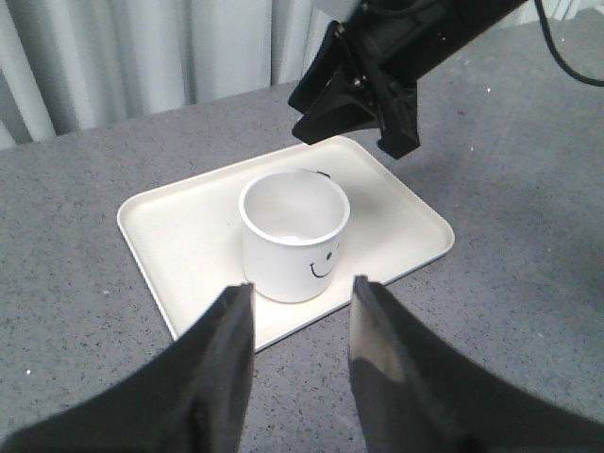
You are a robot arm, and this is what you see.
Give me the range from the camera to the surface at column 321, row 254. approximately 38 centimeters
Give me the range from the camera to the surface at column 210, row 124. approximately 62 centimeters
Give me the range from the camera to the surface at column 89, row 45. approximately 55 centimeters
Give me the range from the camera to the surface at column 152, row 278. approximately 42 centimeters
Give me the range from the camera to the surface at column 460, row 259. approximately 48 centimeters
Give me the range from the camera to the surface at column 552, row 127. approximately 69 centimeters
